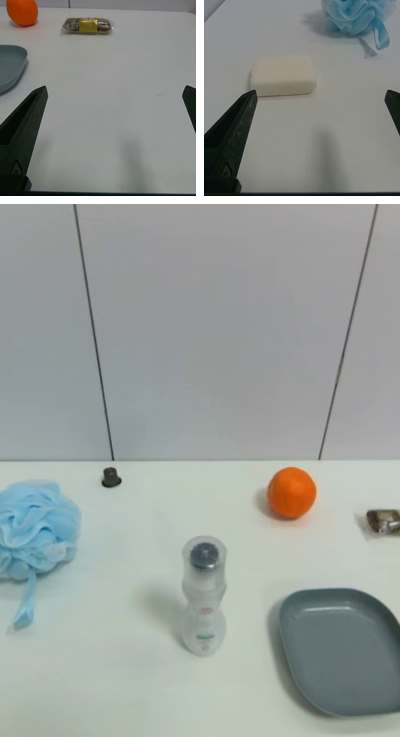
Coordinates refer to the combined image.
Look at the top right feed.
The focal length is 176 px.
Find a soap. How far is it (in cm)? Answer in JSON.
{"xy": [283, 75], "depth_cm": 22.5}
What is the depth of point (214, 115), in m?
0.217
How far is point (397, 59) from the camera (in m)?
0.294
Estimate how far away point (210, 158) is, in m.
0.074
